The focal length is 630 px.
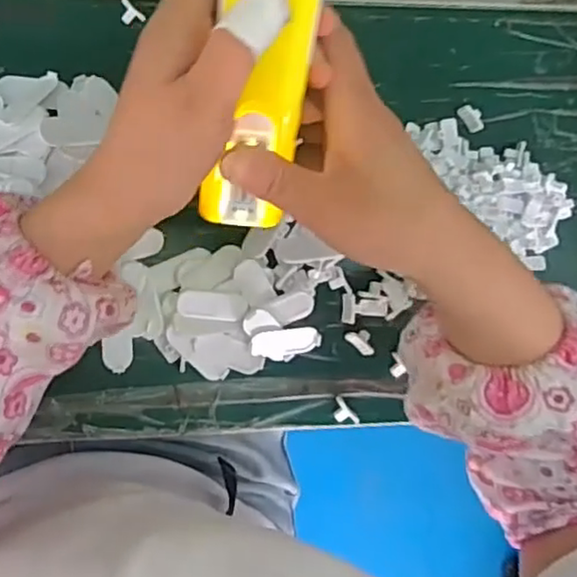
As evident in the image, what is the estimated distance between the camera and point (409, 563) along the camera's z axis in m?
0.781

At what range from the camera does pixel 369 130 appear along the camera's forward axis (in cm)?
29.8

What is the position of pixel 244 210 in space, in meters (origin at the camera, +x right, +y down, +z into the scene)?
(-0.024, -0.040, 0.311)

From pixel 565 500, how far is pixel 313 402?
146 millimetres

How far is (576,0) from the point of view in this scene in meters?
0.525

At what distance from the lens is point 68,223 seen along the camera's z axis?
27.1cm

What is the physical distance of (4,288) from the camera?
253mm

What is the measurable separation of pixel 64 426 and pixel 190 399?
86 millimetres

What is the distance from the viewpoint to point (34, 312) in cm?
25.8

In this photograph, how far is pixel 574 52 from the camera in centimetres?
52.3

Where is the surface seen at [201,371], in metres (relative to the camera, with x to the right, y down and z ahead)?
(-0.061, 0.052, 0.425)

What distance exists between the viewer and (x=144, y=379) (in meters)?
0.422

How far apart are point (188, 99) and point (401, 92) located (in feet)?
0.880

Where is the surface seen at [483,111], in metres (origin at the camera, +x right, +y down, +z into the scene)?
(0.135, -0.134, 0.501)

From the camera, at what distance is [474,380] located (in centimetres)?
35.9
